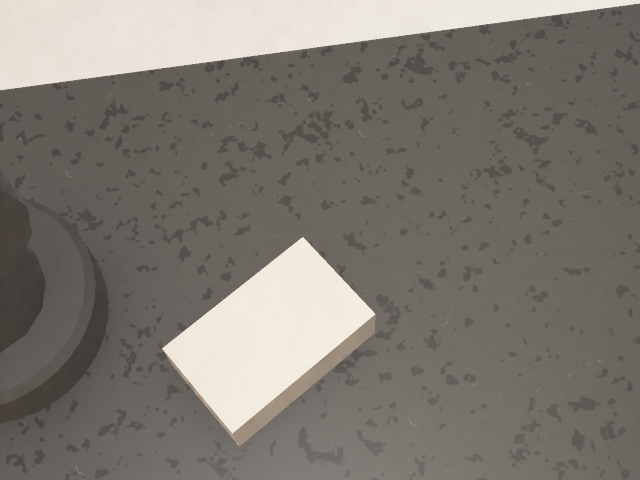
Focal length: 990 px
What's the grasp width for the block? About 2.3 in.
Camera-to-block range? Its depth is about 18.1 in.
